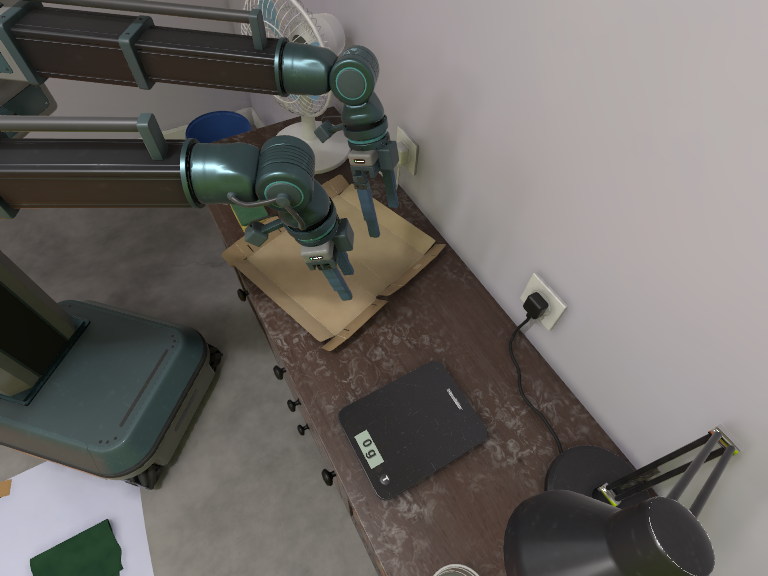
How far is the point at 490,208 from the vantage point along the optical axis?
83.6 centimetres

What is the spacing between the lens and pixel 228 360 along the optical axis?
1618mm

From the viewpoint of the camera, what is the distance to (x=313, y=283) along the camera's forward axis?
948 mm

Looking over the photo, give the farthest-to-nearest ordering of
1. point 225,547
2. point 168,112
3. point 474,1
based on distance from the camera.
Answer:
point 168,112 → point 225,547 → point 474,1

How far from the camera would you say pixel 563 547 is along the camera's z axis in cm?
34.6

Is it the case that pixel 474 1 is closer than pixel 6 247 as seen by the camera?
Yes

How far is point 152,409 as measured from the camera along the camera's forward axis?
4.157ft

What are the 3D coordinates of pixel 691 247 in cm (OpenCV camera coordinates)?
(35.9, -4.7, 51.8)

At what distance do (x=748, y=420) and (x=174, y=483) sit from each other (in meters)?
1.45

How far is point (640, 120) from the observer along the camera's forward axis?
0.51 m

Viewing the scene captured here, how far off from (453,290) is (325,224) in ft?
1.54

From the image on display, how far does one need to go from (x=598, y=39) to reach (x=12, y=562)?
5.999ft

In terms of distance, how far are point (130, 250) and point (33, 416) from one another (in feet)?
2.77

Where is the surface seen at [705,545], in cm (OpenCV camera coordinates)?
(22.0, 17.7, 30.4)

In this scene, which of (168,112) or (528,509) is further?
(168,112)

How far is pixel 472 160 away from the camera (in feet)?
2.71

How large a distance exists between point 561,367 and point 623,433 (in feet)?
0.48

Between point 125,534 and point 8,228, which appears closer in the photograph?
point 125,534

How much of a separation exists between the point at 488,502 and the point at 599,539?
418mm

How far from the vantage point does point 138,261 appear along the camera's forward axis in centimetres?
185.4

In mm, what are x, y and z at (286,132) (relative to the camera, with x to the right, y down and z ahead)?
(-264, -421, 1200)

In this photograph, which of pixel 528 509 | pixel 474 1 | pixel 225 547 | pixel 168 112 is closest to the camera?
pixel 528 509

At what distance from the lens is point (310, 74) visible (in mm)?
602
